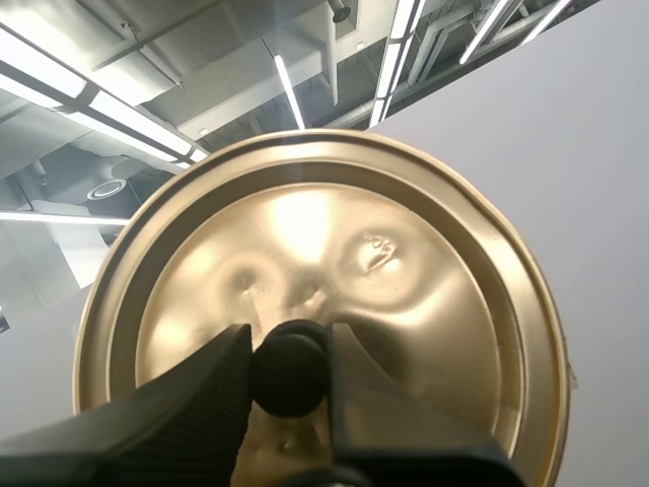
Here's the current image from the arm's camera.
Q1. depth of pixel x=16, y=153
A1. It's 2.52 meters away.

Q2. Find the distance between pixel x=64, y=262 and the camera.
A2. About 2.88 meters.

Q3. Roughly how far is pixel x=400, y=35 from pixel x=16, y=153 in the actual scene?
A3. roughly 2.50 meters

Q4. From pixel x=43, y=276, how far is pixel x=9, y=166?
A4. Approximately 0.81 meters.

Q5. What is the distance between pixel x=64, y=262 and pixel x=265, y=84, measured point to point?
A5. About 2.02 meters apart.

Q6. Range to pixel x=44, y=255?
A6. It's 2.89 meters away.

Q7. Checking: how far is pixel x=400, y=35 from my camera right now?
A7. About 1.73 meters from the camera.

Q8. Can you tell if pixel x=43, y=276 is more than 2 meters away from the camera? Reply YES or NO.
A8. YES.

